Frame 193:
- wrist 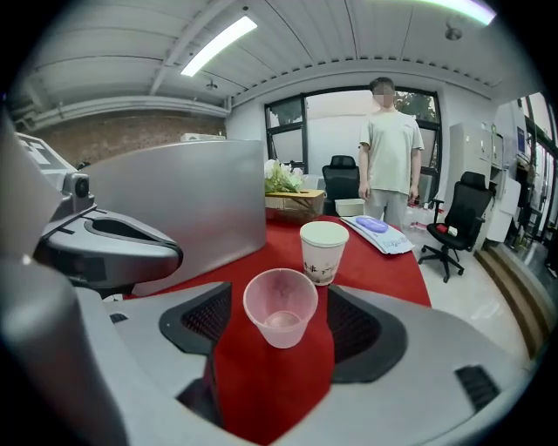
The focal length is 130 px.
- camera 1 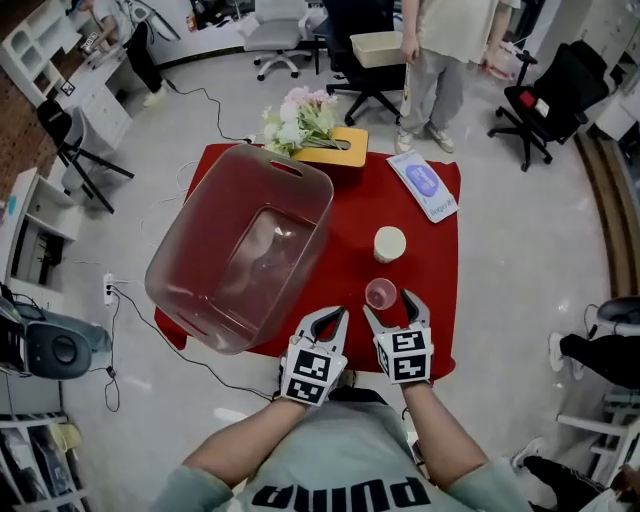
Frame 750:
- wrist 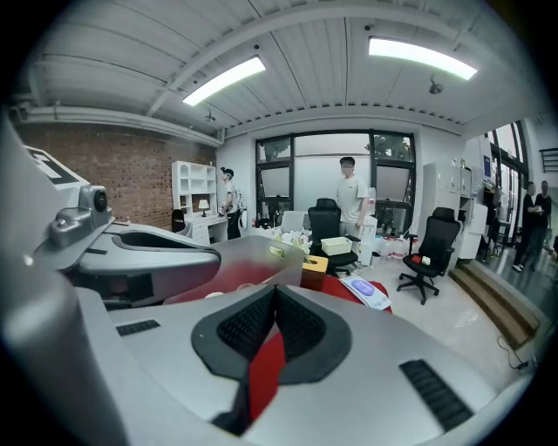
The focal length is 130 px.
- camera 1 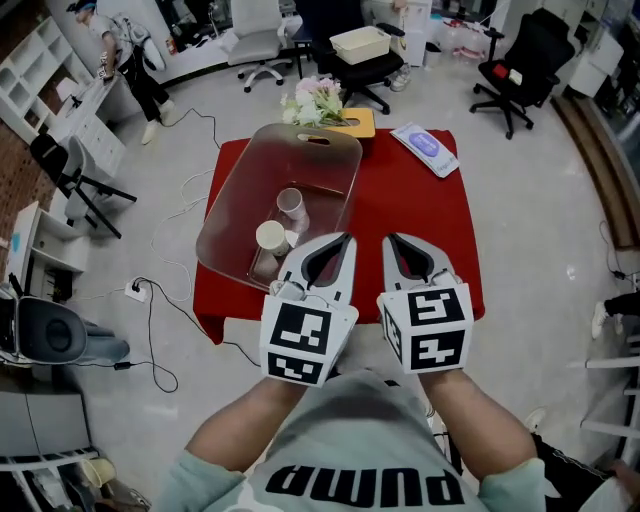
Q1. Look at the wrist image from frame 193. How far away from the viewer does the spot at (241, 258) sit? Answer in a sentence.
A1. The camera's distance to the spot at (241, 258) comes out to 27.8 centimetres.

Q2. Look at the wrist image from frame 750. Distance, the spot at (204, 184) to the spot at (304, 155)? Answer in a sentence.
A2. In the real scene, the spot at (204, 184) and the spot at (304, 155) are separated by 232.7 centimetres, point to point.

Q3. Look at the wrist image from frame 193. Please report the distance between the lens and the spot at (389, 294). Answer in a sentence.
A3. The z-distance from the camera to the spot at (389, 294) is 15.6 centimetres.

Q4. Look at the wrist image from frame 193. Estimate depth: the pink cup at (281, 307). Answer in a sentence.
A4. Relative to the camera, the pink cup at (281, 307) sits at a depth of 11.5 centimetres.

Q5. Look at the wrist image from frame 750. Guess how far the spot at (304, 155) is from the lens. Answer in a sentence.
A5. The camera sees the spot at (304, 155) at a depth of 265.5 centimetres.

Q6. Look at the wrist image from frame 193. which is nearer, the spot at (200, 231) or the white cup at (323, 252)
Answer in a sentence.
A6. Measured from the camera, the closer of the spot at (200, 231) and the white cup at (323, 252) is the white cup at (323, 252).

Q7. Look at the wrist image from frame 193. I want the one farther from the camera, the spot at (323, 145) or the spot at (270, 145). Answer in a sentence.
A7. Of the spot at (323, 145) and the spot at (270, 145), the one farther from the camera is the spot at (270, 145).

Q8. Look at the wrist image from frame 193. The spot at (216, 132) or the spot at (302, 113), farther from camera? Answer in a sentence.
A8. Ranking the spot at (216, 132) and the spot at (302, 113) by depth, the farther comes out as the spot at (216, 132).

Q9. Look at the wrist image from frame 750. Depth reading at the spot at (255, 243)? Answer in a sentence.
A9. The spot at (255, 243) sits 48.3 centimetres from the camera.

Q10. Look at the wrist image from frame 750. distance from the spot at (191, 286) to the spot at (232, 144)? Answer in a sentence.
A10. Measured in 3D, the distance from the spot at (191, 286) to the spot at (232, 144) is 360.8 centimetres.

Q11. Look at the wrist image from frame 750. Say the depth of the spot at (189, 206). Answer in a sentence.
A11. The estimated depth of the spot at (189, 206) from the camera is 242.3 centimetres.

